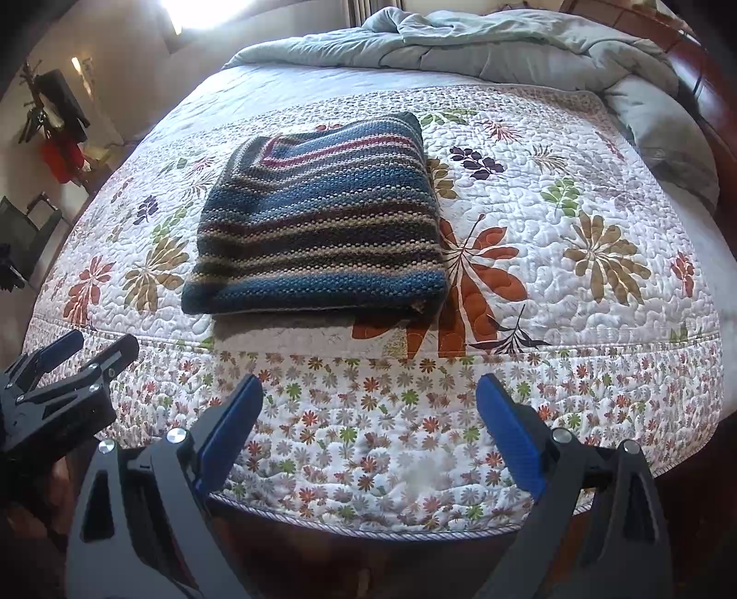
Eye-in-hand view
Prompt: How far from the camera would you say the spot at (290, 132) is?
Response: about 48.2 cm

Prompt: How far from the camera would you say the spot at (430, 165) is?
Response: about 35.0 cm

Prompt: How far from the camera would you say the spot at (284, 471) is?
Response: about 19.7 cm

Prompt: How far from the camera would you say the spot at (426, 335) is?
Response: about 24.4 cm

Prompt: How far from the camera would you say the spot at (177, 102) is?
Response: about 130.5 cm

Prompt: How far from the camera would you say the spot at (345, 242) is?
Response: about 23.8 cm

